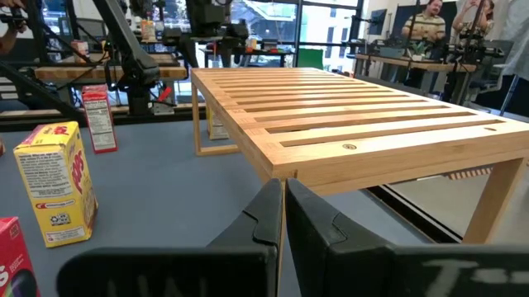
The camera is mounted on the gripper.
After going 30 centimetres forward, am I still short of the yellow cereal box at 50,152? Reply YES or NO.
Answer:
NO
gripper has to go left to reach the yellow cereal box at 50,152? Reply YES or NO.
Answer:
YES
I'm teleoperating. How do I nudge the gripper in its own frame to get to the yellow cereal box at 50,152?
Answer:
left 21.7 centimetres, down 4.0 centimetres, forward 14.4 centimetres
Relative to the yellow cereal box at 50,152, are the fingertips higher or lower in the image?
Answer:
lower
